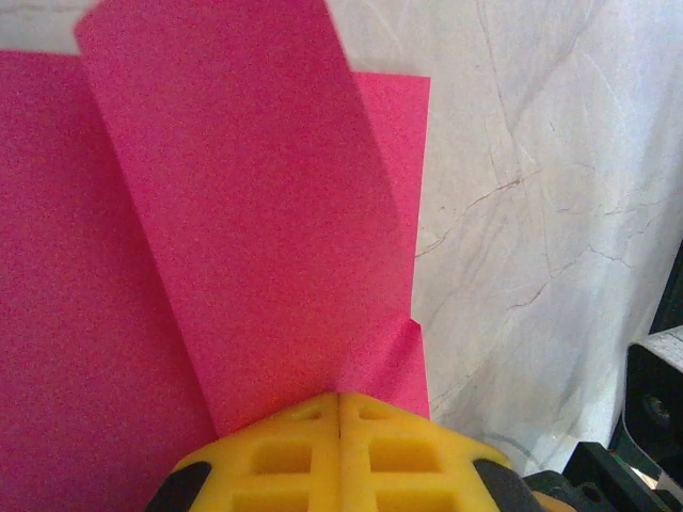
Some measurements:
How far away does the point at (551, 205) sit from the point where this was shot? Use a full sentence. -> The range from the camera to the point at (551, 205) is 5.7 inches.
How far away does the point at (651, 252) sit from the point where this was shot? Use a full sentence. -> The range from the camera to the point at (651, 252) is 10.5 inches.
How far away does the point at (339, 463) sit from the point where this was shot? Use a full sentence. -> The range from the camera to the point at (339, 463) is 2.5 inches.
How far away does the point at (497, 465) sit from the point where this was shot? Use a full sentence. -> The range from the camera to the point at (497, 465) is 2.4 inches.
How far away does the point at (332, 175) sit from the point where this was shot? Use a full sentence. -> The range from the camera to the point at (332, 175) is 2.9 inches.
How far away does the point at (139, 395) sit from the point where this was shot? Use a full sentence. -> The range from the camera to the point at (139, 395) is 2.5 inches.
